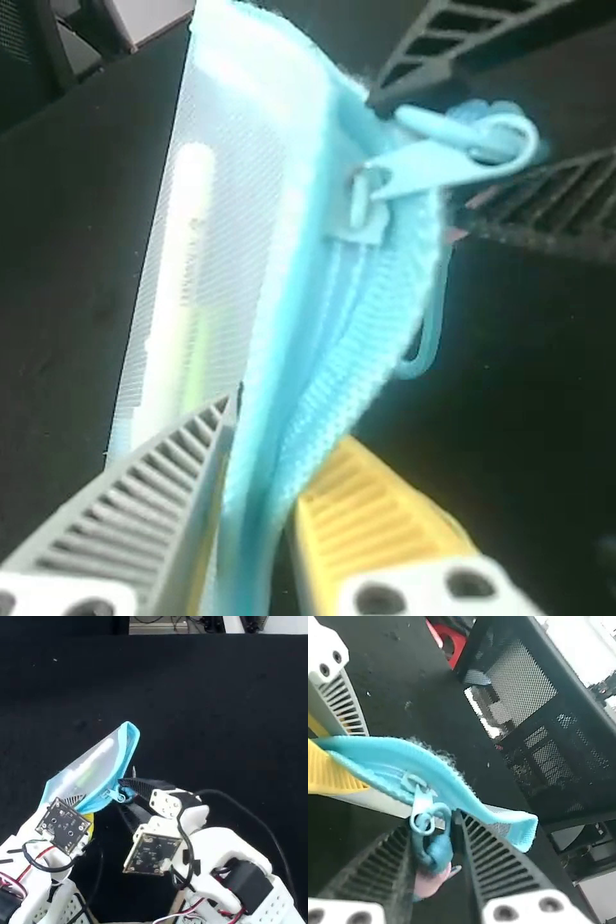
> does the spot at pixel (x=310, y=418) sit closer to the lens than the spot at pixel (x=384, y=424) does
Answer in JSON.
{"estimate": true}
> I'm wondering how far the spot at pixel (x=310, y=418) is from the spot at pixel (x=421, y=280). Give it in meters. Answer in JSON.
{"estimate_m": 0.033}
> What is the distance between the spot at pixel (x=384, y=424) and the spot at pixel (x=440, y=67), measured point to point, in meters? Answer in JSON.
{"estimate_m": 0.186}
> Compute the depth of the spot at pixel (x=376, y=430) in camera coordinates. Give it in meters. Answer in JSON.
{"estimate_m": 0.264}
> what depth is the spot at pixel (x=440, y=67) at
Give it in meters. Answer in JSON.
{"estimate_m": 0.106}
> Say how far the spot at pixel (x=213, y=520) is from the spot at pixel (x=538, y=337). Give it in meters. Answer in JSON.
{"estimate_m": 0.203}
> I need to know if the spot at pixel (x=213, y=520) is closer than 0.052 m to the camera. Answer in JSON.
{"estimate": false}
